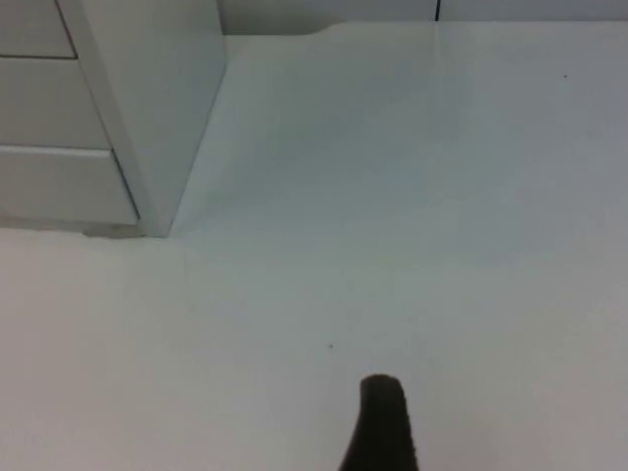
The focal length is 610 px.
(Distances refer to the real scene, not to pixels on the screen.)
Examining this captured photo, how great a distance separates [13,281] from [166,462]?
211mm

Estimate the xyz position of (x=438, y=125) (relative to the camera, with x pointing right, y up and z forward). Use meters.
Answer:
(0.122, 0.108, 0.604)

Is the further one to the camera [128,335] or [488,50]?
[488,50]

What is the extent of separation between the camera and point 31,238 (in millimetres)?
528

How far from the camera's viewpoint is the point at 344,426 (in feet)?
1.312

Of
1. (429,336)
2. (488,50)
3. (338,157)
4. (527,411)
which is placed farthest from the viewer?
(488,50)

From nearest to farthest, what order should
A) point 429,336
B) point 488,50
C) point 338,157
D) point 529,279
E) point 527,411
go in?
point 527,411, point 429,336, point 529,279, point 338,157, point 488,50

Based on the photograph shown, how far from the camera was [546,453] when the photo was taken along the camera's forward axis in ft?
1.253

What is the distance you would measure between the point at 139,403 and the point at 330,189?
0.805 ft

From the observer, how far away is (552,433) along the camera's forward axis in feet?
1.282

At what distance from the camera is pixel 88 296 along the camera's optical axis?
0.482 m

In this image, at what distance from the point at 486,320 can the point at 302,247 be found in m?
0.157

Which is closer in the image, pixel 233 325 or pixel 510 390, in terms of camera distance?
pixel 510 390

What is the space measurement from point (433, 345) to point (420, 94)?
0.995 ft

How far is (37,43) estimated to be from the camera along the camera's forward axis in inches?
15.19

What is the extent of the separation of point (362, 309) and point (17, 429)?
0.251m

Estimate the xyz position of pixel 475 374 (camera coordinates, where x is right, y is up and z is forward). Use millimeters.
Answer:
(111, -96, 421)

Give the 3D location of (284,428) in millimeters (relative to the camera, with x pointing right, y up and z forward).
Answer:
(-19, -127, 401)

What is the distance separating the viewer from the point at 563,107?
61.3cm

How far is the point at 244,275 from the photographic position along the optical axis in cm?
48.9

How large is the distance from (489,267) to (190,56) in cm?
32.2

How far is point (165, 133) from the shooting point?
0.505 meters

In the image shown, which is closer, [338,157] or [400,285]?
[400,285]
